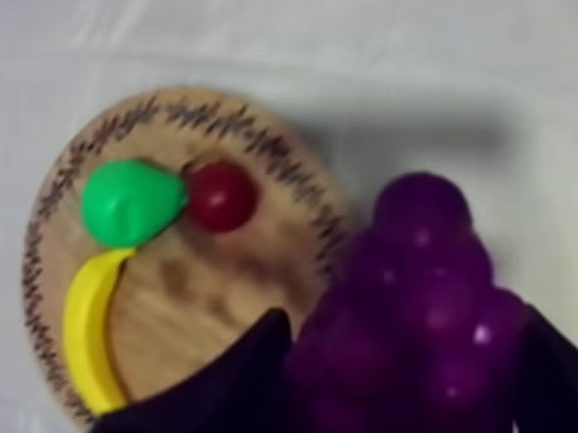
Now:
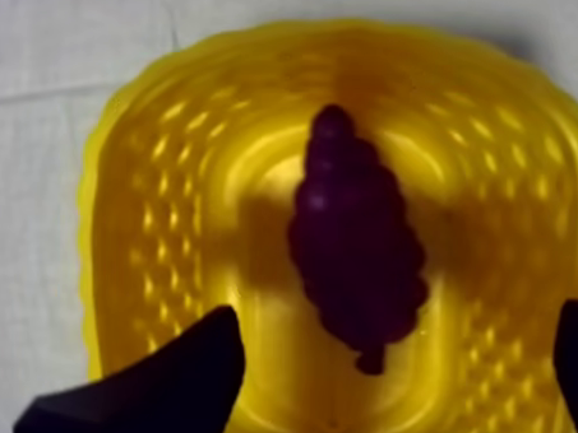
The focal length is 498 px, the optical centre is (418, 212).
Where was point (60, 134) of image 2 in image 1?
[551, 151]
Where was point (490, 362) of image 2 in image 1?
out of view
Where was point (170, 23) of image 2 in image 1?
out of view
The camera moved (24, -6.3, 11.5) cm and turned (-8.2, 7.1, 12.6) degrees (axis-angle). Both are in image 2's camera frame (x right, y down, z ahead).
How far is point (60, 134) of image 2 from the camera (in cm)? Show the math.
Match in image 1: (551, 151)
Lens distortion: too large to triangulate
Estimated depth ≈ 22.7 cm
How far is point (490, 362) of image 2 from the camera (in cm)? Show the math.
Match in image 1: out of view, so can't triangulate
Estimated depth ≈ 23.8 cm
